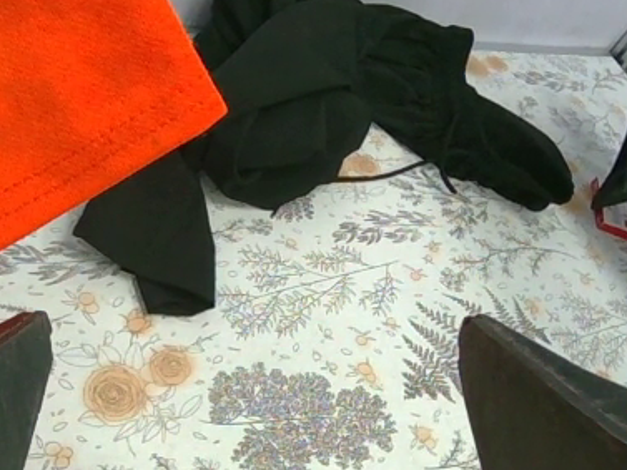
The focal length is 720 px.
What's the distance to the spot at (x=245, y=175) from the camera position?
Its depth is about 55.2 cm.
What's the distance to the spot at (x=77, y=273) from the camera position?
Its depth is about 48.2 cm.
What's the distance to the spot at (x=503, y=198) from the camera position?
Its depth is about 69.6 cm.
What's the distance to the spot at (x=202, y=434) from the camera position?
Its depth is about 44.4 cm.
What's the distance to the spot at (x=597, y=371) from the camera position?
Its depth is about 59.7 cm.
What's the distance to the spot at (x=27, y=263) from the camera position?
Its depth is about 47.4 cm.
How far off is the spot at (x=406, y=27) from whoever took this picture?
It's about 73.1 cm away.
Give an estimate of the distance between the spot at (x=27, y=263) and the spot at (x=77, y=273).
3.4 cm or so.
